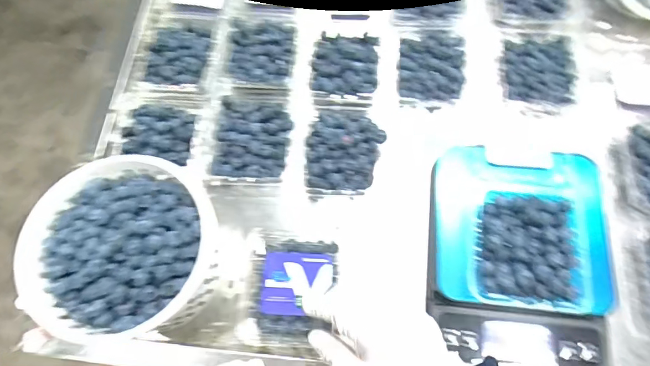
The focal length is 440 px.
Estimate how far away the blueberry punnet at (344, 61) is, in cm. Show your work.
Edge pixels: (312, 65), (377, 65)
Physical span: about 8.8 cm
Apparent span = 377 - 312 = 65 px
Depth = focal length * physical span / apparent span = 440 * 8.8 / 65 = 59.6 cm
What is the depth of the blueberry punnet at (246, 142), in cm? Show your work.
Edge pixels: (258, 102), (246, 177)
Physical span: about 9.7 cm
Apparent span = sqrt((258 - 246)^2 + (177 - 102)^2) = 76 px
Depth = focal length * physical span / apparent span = 440 * 9.7 / 76 = 56.2 cm
